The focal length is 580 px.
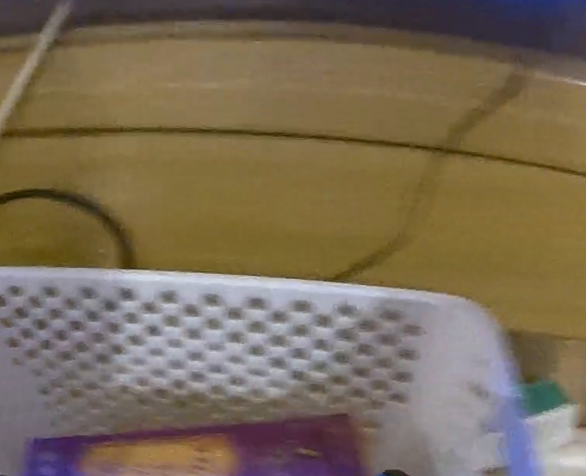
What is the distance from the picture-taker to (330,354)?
29.7cm

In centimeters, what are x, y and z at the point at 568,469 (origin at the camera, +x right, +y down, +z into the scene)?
(20.8, 15.5, 36.2)

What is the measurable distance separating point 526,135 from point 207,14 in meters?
0.186

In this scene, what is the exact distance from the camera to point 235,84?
0.315 meters

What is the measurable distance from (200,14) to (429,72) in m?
0.126

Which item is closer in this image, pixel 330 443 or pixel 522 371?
pixel 330 443

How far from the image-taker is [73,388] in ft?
1.073

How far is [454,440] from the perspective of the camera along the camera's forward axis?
0.250 m

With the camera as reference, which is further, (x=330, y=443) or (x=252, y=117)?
(x=252, y=117)

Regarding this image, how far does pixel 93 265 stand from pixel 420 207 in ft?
0.738

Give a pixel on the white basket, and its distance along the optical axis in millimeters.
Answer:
(197, 349), 305 millimeters

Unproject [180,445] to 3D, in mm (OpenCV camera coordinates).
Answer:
(-54, 102, 267)

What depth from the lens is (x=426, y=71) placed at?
0.298 meters

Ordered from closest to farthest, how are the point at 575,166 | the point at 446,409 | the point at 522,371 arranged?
the point at 446,409 < the point at 575,166 < the point at 522,371

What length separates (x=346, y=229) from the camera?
351mm

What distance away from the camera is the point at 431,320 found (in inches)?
10.91

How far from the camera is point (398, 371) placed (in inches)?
11.60

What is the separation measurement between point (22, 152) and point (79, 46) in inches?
3.37
